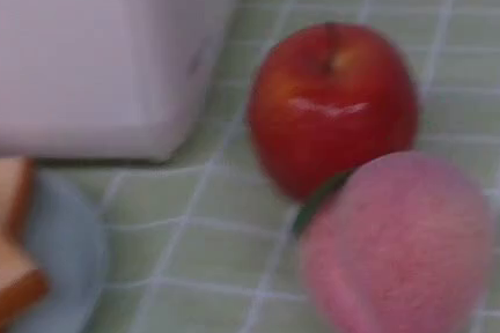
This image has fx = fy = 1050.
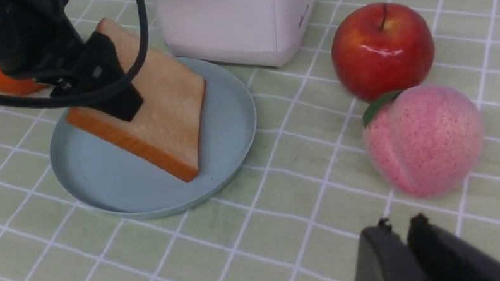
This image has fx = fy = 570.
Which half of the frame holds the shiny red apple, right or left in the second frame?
right
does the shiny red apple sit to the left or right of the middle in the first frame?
right
